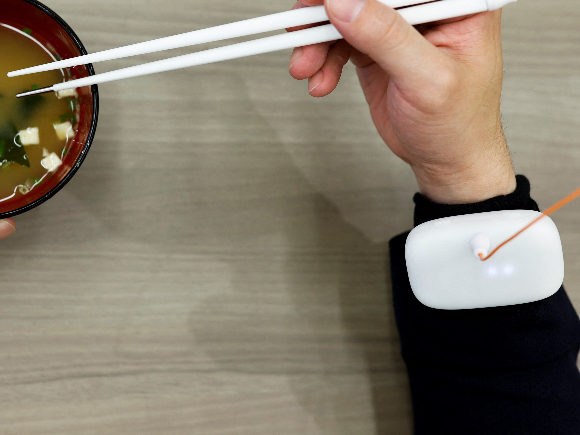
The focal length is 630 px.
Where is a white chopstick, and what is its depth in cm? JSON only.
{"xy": [294, 37], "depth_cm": 28.7}
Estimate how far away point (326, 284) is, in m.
0.389
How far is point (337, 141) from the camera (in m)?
0.395
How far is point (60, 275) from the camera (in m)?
0.370
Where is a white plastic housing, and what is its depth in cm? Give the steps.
Location: (490, 277)
Opposite edges: (407, 265), (563, 256)
Span in pixels = √((563 − 407)² + (265 − 256)²) = 156 px
True span ≈ 7.8 cm
Depth = focal length × true span / span in pixels = 630 × 7.8 / 156 = 31.5 cm
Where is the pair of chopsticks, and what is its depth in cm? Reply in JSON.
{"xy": [405, 1], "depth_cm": 28.4}
